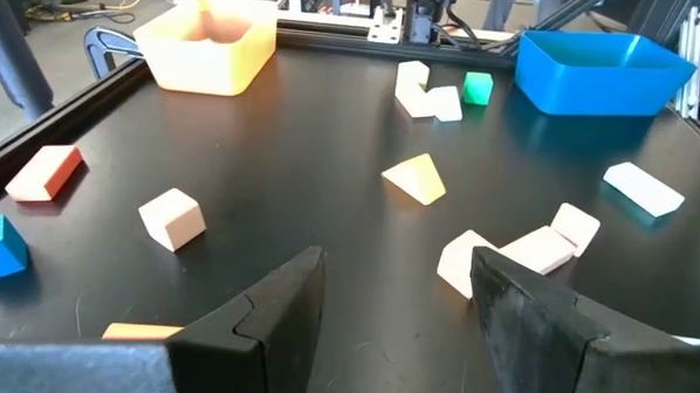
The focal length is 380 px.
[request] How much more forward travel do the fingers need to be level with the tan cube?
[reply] 15.6 centimetres
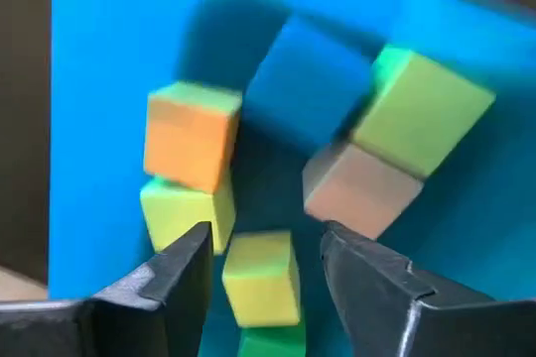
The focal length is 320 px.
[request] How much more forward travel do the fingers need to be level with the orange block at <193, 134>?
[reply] 1.3 centimetres
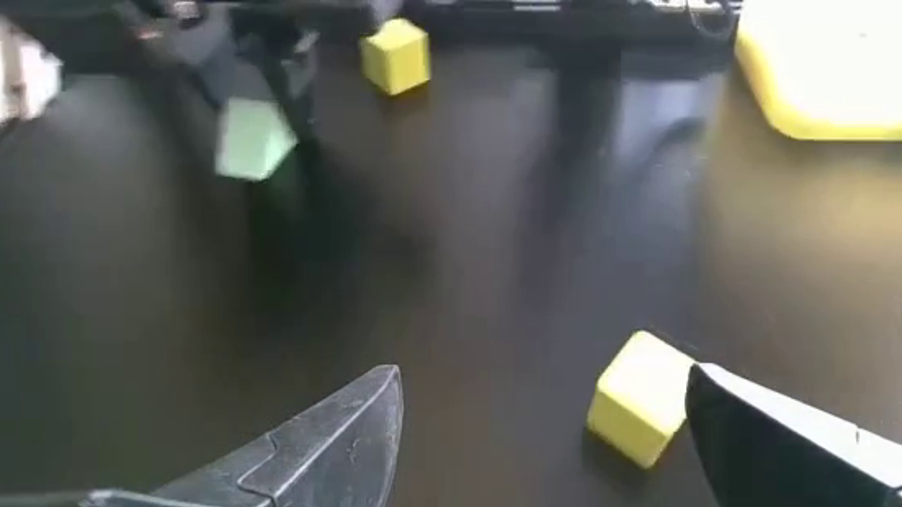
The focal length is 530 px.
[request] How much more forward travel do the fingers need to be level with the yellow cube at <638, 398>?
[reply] 5.6 centimetres
